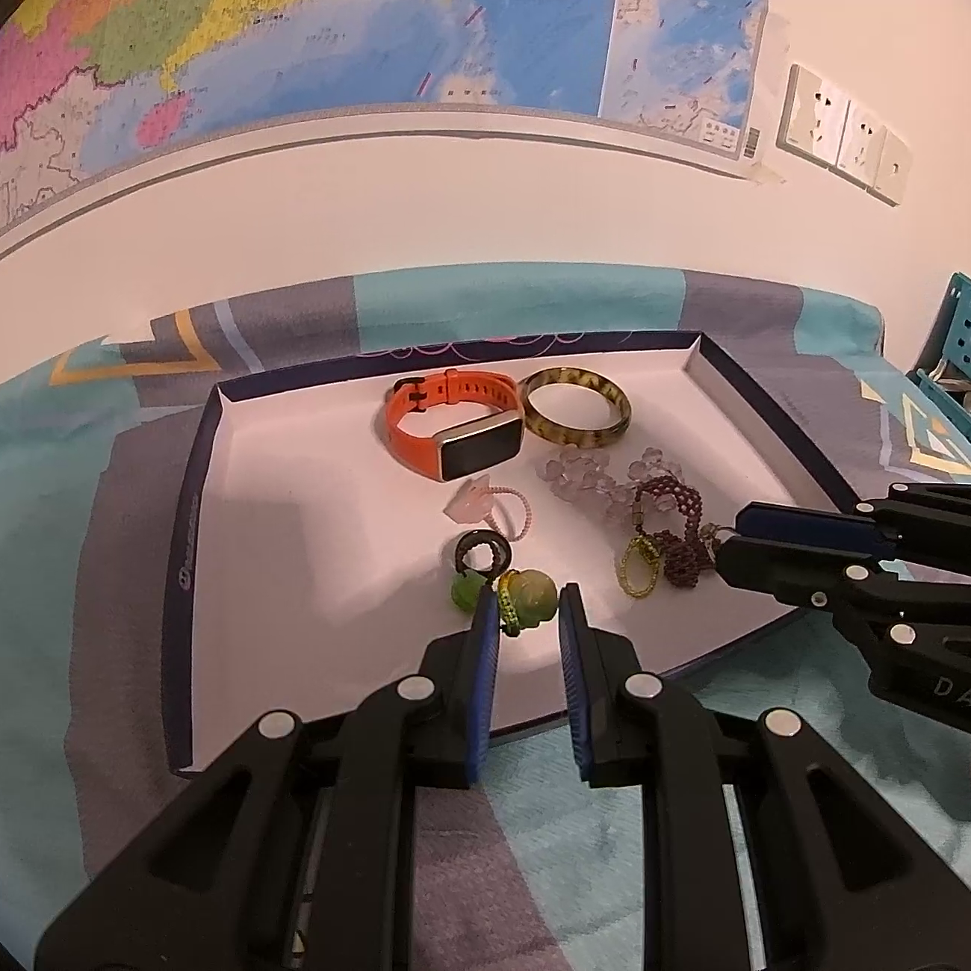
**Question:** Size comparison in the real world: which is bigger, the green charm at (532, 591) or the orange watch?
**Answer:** The orange watch.

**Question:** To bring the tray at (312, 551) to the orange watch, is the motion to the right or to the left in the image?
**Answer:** Right.

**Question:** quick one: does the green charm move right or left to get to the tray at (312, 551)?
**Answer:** Left.

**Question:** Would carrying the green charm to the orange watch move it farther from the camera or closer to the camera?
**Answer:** Farther.

